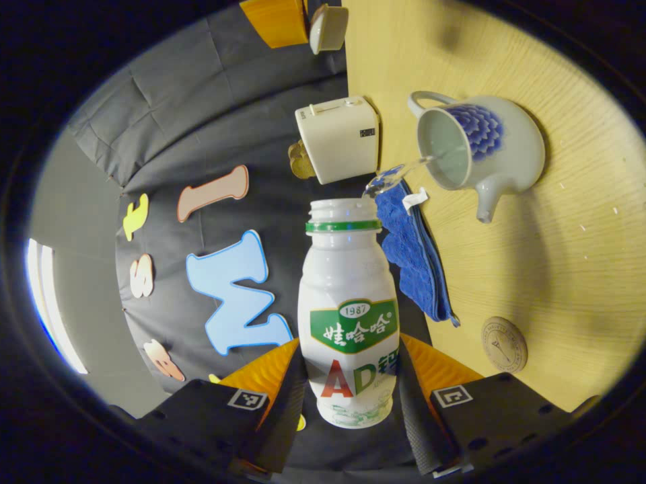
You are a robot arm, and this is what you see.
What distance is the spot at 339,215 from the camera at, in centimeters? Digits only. 9.9
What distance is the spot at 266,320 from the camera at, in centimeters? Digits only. 55.0
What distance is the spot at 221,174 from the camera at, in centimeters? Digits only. 64.4
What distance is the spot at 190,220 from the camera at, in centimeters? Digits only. 63.8
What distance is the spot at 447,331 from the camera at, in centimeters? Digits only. 38.4
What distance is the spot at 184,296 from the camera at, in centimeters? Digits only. 60.8
